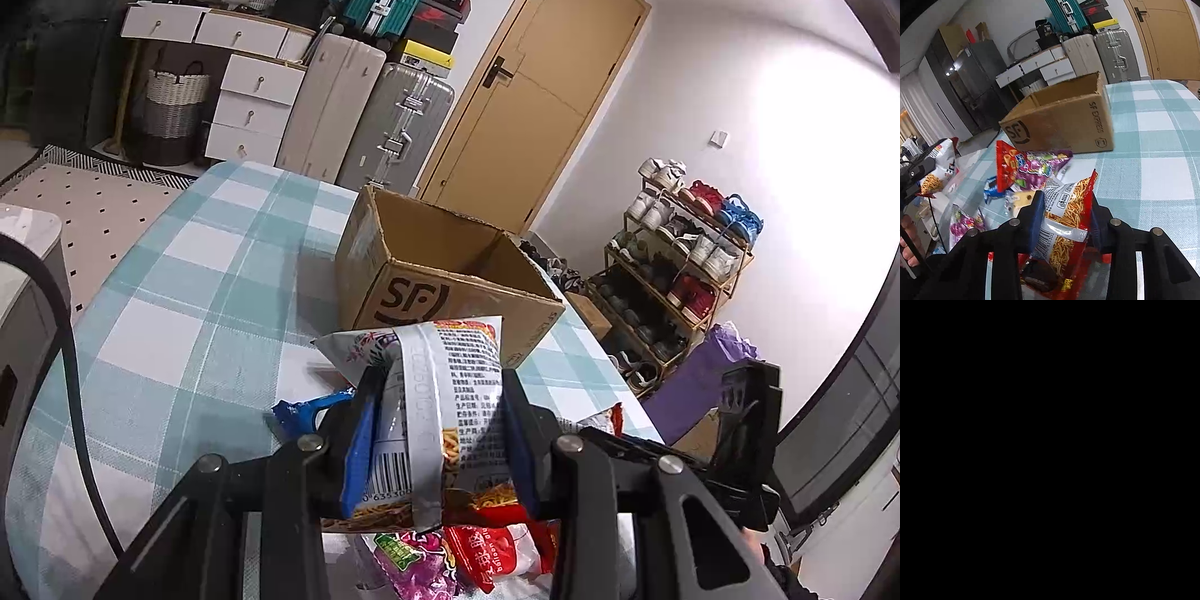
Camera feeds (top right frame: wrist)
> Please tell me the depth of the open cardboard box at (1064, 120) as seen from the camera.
~234 millimetres
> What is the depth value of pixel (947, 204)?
~393 millimetres
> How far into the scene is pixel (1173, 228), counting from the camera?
~100 millimetres
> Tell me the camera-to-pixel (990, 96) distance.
~2073 millimetres
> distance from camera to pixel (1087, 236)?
~86 millimetres
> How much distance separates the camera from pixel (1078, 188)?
~106 millimetres
